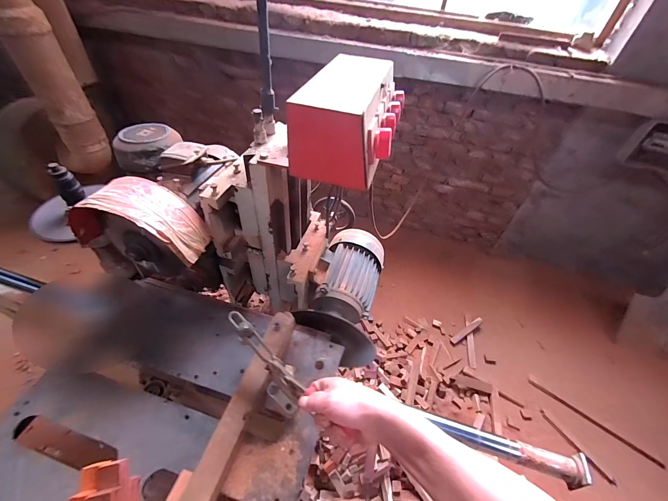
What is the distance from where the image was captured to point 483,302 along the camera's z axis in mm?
1625

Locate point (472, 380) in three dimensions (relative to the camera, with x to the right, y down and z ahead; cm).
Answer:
(63.0, 59.5, 137.1)

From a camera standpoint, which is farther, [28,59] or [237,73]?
[237,73]

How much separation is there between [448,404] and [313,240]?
1.004 metres

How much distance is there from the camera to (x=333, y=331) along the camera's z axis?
677mm

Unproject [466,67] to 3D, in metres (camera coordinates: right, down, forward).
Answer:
(0.580, -0.803, 1.319)

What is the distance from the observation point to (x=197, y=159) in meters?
0.675

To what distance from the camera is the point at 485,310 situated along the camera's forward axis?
1603 mm

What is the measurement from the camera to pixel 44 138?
158.6cm

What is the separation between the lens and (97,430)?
0.510m

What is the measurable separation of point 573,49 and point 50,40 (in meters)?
2.265

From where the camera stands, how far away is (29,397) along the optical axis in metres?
0.522

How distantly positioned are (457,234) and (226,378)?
173.7 centimetres

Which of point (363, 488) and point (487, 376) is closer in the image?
point (363, 488)

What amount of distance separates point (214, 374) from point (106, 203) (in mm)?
365

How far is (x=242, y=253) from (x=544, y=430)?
4.634 ft

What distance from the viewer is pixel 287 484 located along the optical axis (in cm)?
46.7

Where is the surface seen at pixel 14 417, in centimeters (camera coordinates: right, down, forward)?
(-53.3, 27.8, 50.1)

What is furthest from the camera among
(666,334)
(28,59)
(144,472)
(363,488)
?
(666,334)

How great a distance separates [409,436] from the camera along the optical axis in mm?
350

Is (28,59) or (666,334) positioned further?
(666,334)

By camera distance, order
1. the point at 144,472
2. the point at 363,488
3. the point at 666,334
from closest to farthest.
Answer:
the point at 144,472 → the point at 363,488 → the point at 666,334

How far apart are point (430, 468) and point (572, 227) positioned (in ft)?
5.977
